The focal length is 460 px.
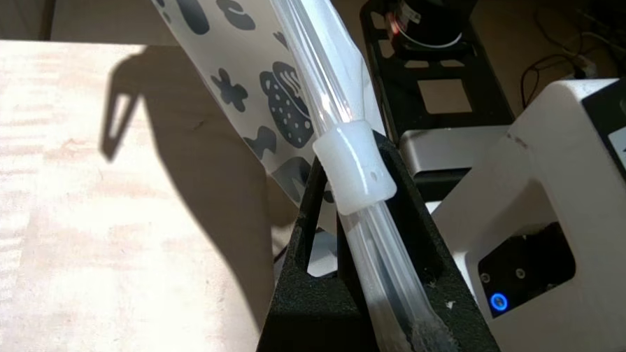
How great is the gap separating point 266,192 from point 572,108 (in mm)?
175

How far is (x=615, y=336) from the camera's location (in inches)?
8.73

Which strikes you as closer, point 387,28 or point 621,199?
point 621,199

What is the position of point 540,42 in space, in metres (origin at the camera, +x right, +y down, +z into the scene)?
(0.830, -0.488, 1.628)

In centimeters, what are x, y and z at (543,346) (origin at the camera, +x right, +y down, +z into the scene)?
(14.0, 10.4, 27.8)

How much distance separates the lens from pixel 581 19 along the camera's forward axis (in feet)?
5.629

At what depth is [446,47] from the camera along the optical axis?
0.546m

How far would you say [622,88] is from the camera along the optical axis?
0.716ft

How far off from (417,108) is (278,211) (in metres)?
0.292

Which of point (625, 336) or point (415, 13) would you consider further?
point (415, 13)

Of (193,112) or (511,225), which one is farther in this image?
(511,225)

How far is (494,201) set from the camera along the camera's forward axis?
0.319 meters

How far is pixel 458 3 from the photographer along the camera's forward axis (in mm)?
495

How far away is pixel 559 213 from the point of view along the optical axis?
0.252 m

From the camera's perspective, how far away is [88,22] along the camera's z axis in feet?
4.187

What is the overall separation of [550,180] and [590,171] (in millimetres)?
30

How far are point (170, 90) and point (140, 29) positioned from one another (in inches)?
45.16

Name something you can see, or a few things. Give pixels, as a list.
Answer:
- white slider (354, 166)
